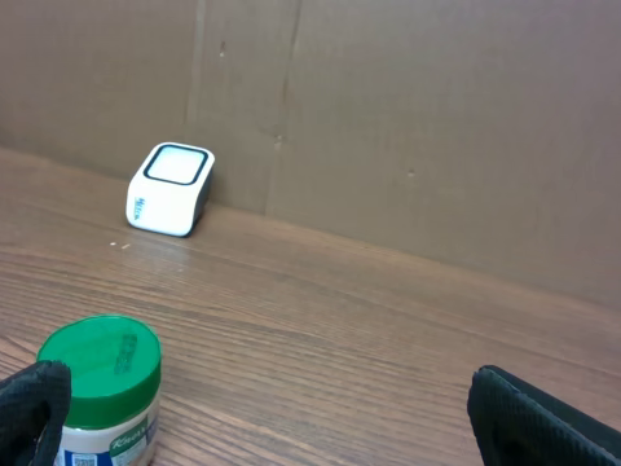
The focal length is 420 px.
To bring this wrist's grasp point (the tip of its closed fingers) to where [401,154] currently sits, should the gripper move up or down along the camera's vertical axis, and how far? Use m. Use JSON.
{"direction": "up", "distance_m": 0.142}

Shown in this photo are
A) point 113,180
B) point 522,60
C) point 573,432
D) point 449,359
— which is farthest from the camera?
point 113,180

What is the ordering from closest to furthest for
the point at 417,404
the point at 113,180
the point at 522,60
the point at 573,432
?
1. the point at 573,432
2. the point at 417,404
3. the point at 522,60
4. the point at 113,180

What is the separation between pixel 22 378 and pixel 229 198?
23.65 inches

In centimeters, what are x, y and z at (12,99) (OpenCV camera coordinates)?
(-51.8, -23.3, 67.7)

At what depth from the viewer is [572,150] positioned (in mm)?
554

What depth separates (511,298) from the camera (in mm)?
579

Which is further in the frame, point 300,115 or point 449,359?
point 300,115

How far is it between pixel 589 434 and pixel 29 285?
44.7 cm

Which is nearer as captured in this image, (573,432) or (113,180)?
(573,432)

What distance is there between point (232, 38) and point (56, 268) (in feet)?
1.25

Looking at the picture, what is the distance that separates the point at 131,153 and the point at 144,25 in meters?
0.20

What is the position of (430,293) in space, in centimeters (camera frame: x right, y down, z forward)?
(14.8, 7.5, 54.2)

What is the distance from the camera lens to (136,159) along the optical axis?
67.2 centimetres

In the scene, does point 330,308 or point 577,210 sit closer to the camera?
point 330,308

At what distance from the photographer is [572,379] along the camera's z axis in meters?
0.44

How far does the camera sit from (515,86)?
53.9 centimetres

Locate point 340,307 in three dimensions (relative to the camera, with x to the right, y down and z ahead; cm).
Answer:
(3.2, 8.2, 47.0)

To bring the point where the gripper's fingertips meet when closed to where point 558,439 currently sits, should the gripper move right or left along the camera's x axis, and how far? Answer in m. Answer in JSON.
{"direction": "right", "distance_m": 0.048}

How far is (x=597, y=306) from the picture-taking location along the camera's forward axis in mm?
609

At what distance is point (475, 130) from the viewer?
0.56 m

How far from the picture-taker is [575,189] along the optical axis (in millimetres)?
570

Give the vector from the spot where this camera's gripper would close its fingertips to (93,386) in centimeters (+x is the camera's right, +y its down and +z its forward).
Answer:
(-10.1, 4.4, 10.9)

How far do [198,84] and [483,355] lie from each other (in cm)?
51.2

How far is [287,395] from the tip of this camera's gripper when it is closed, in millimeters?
261

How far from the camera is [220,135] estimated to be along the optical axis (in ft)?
2.07

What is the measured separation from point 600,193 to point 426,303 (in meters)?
0.27
